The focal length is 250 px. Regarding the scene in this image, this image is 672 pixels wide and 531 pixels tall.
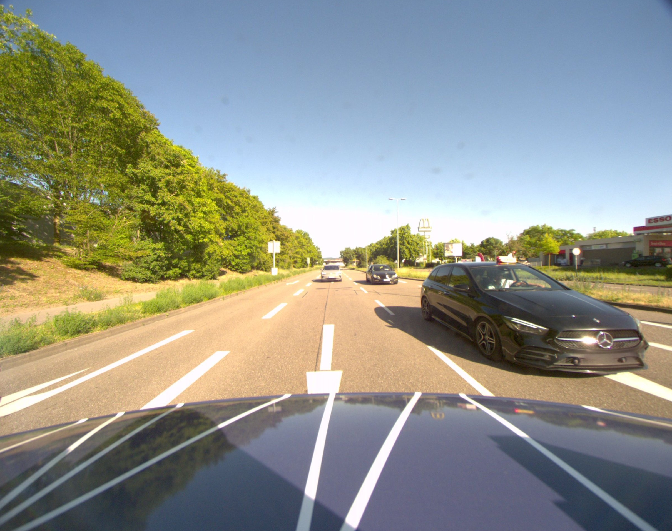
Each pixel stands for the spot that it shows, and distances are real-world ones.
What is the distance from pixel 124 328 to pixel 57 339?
5.02 ft

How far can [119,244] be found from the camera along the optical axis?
15596 mm

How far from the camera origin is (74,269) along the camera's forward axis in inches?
481

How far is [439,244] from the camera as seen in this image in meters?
77.9

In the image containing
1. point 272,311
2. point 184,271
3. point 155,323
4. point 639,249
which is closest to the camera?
point 155,323

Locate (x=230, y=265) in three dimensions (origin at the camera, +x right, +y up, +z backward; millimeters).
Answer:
(-13128, 7, -31246)

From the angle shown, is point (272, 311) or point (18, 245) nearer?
point (272, 311)

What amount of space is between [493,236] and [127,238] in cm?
7109

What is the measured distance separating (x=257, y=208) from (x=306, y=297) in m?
23.5

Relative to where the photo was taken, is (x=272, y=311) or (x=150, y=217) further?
(x=150, y=217)

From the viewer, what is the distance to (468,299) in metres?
4.55

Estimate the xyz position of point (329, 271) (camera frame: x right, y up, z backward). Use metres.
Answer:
(-0.62, -0.57, -22.56)

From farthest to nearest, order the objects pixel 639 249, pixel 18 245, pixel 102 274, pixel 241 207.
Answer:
pixel 639 249 > pixel 241 207 > pixel 102 274 > pixel 18 245

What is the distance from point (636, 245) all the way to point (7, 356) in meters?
56.0

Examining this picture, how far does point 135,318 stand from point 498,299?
9358 millimetres

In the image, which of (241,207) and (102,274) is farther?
(241,207)

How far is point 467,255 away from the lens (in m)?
64.5

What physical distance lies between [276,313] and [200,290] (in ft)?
14.5

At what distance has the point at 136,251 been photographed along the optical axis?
13.4 meters

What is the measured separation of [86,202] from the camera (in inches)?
608

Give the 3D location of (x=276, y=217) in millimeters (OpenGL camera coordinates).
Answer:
(-10357, 8368, -43786)

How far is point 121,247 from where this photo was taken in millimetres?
13333

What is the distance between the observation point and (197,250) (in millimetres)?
18992
